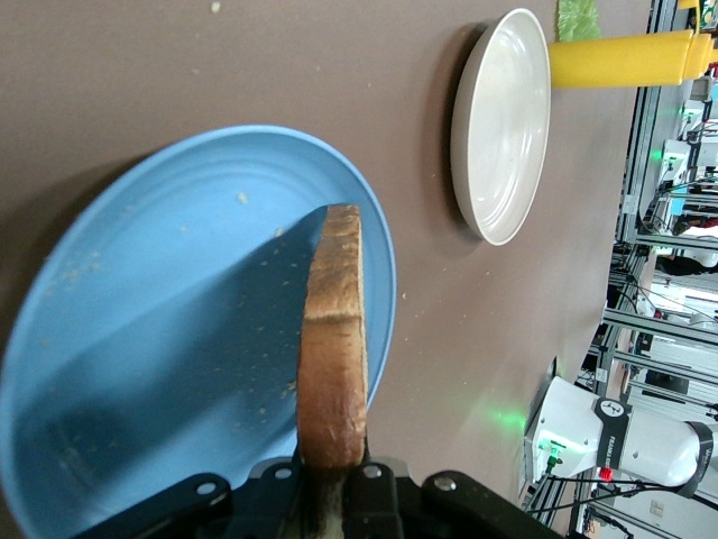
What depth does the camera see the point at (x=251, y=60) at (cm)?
19.9
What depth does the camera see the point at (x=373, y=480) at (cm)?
11.4
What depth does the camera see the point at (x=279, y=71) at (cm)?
21.3
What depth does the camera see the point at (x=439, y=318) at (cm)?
41.4
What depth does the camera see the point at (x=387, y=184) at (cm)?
30.5
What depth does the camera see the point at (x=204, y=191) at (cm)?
15.0
